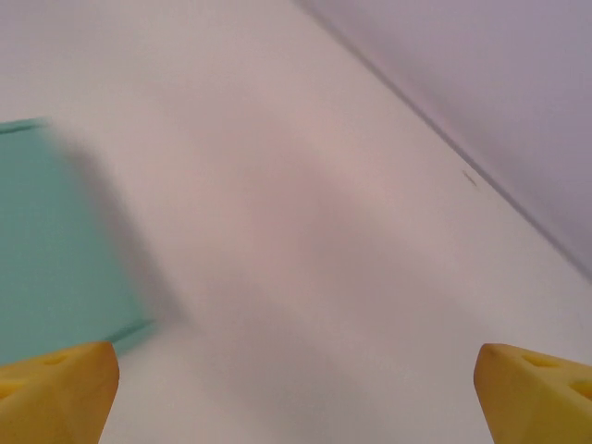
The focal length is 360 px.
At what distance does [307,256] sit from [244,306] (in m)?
0.072

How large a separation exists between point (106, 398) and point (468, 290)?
36.3 cm

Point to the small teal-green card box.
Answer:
(46,250)

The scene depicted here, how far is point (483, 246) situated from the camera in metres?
0.413

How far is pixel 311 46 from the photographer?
0.442 m

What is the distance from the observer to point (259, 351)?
259mm

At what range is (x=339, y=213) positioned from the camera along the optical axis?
34.6 centimetres

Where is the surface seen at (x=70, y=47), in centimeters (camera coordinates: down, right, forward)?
(-14.7, -19.1, 30.1)

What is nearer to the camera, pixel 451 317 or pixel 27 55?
pixel 27 55

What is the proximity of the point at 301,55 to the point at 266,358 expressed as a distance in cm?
34.0

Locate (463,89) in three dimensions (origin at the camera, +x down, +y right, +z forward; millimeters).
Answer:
(-170, 213, 460)

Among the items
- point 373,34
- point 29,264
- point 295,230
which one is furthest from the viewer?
point 373,34

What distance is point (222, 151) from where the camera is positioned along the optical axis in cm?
32.0

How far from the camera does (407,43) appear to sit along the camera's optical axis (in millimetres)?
468

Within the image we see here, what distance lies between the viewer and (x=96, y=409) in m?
0.084

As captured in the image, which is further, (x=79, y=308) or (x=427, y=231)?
(x=427, y=231)

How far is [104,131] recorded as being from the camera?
0.923ft
